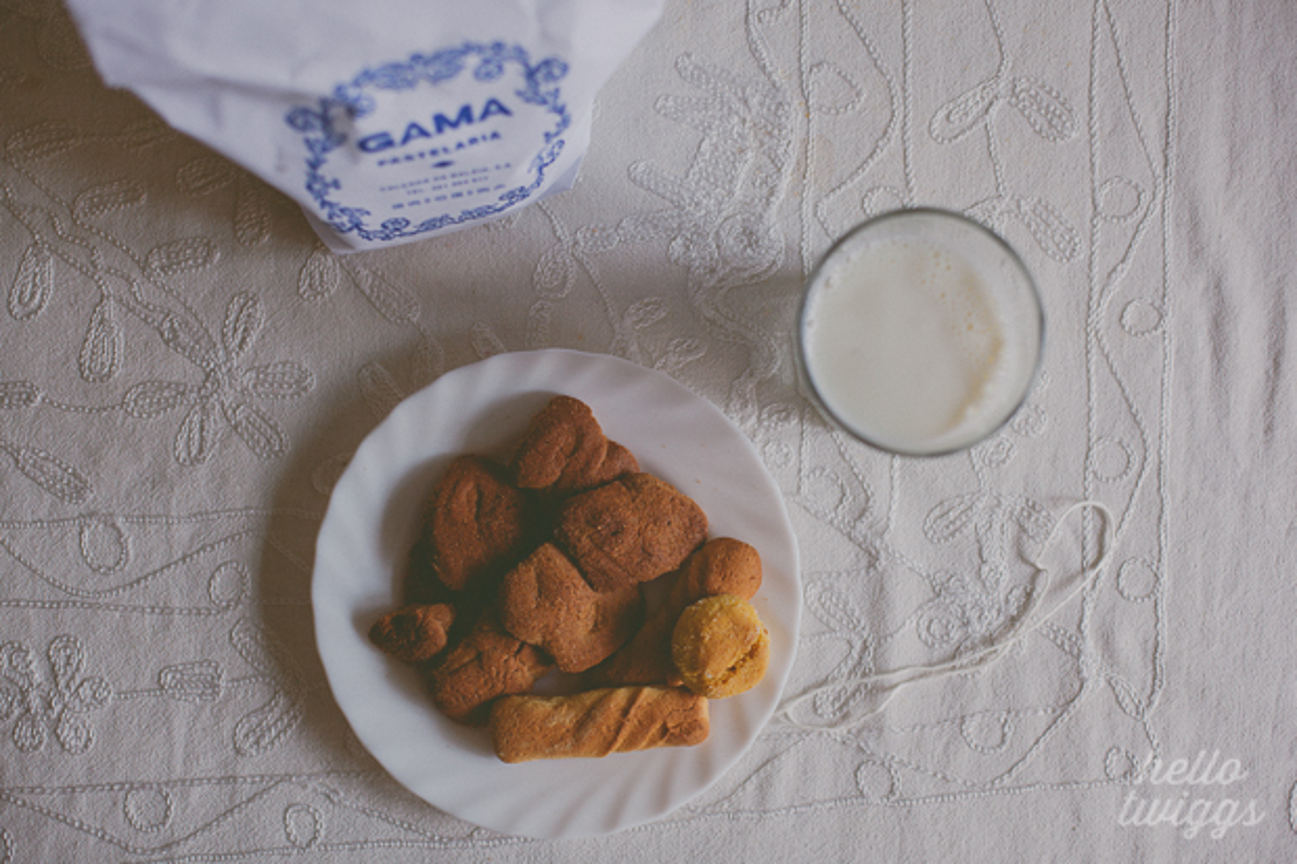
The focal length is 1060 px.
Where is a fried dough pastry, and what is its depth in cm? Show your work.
Location: (597, 722)
Endpoints: (492, 731), (708, 714)
Size in the image = √((708 - 492)² + (731 - 714)²) = 217 px
True size ≈ 7.9 cm
Depth = focal length × true size / size in the image = 1060 × 7.9 / 217 = 38.6 cm
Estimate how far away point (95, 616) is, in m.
0.421
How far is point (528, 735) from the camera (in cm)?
38.9
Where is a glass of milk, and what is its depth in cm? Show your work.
Location: (919, 333)
Endpoints: (827, 417), (1011, 249)
Size in the image = √((1011 - 827)² + (417 - 249)²) = 249 px
True size ≈ 8.9 cm
Depth = focal length × true size / size in the image = 1060 × 8.9 / 249 = 37.9 cm
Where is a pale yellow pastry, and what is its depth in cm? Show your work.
Location: (720, 647)
Endpoints: (716, 595), (722, 697)
Size in the image = √((722 - 716)² + (697 - 595)²) = 102 px
True size ≈ 3.7 cm
Depth = focal length × true size / size in the image = 1060 × 3.7 / 102 = 38.5 cm
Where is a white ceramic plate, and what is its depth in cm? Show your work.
Location: (392, 530)
Endpoints: (463, 819), (613, 358)
Size in the image = √((613 - 463)² + (819 - 358)²) = 485 px
True size ≈ 18.3 cm
Depth = focal length × true size / size in the image = 1060 × 18.3 / 485 = 40.0 cm
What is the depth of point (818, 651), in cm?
42.8
